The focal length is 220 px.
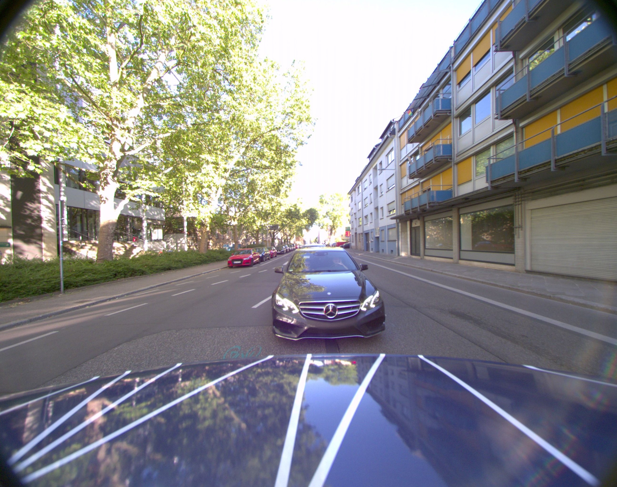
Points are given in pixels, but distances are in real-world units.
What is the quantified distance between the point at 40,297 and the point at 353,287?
32.5 feet

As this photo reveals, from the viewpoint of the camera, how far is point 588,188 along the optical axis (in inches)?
269

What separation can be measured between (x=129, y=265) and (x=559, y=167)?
17336 mm

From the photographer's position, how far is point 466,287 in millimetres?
8033

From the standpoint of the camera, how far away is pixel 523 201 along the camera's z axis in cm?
880

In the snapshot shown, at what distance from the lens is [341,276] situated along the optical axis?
180 inches

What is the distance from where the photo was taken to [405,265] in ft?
49.2

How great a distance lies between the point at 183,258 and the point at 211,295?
939 cm

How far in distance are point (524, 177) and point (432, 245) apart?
9.93 metres

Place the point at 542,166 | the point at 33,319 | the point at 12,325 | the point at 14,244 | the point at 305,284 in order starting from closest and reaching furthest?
the point at 305,284 → the point at 12,325 → the point at 33,319 → the point at 542,166 → the point at 14,244

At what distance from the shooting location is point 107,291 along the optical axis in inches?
334

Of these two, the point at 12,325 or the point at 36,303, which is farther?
the point at 36,303

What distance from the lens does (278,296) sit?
11.6 feet

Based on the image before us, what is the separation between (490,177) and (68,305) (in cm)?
1548

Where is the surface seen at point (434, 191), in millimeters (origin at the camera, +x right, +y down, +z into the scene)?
(8787, -3866, 15283)

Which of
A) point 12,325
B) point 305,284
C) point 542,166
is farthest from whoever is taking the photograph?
point 542,166

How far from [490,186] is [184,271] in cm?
1723

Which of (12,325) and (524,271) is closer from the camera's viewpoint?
(12,325)

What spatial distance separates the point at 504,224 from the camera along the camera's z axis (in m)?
16.7

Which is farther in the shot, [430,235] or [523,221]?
[430,235]

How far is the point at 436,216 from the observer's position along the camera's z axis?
1506 centimetres

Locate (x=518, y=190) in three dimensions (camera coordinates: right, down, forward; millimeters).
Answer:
(8581, -2272, 8922)

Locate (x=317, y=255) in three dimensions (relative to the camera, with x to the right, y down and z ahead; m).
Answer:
(0.19, 0.23, 5.20)
